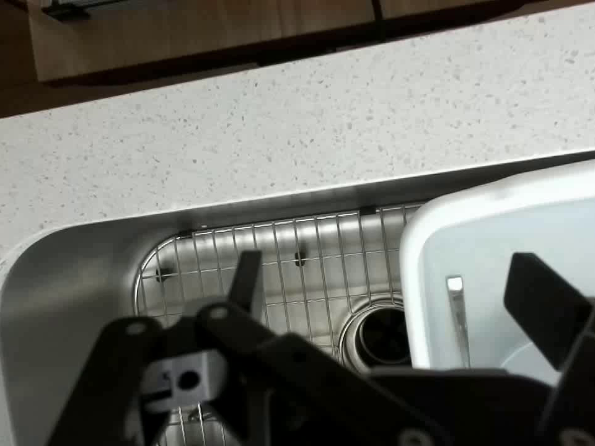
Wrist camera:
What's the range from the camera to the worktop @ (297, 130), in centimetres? Around 34.8 cm
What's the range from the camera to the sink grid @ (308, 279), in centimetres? Around 57.8 cm
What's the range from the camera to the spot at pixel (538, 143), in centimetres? Around 32.0 cm
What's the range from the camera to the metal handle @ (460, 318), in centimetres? Around 48.7 cm
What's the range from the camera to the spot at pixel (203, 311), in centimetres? Around 11.6 cm
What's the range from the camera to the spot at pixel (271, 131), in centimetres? Around 35.1 cm
